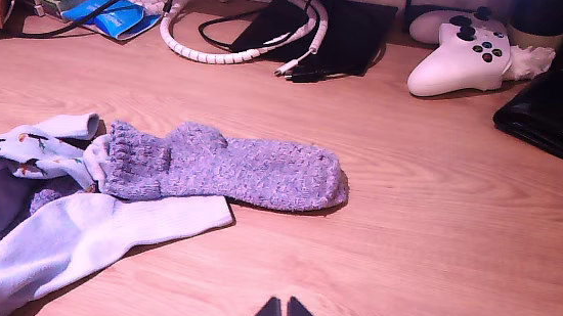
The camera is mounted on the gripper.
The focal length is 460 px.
The white game controller at 472,57 has a width of 88 mm.
When the white sock at 79,232 and the white game controller at 472,57 are compared by camera distance, the farther is the white game controller.
